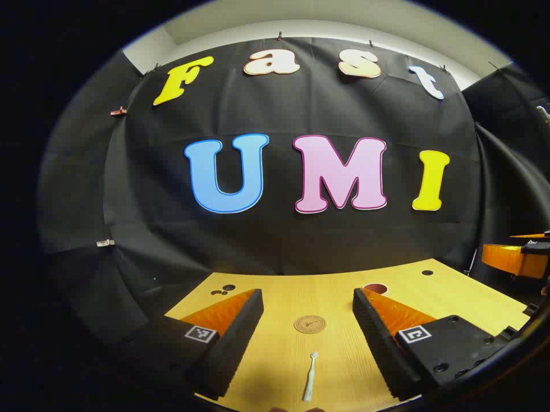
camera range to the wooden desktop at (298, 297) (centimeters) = 56.8
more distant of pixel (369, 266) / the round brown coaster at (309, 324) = pixel (369, 266)
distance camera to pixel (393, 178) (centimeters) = 59.3
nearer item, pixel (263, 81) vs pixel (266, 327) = pixel (266, 327)
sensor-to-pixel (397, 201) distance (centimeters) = 60.7
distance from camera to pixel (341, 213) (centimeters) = 64.4
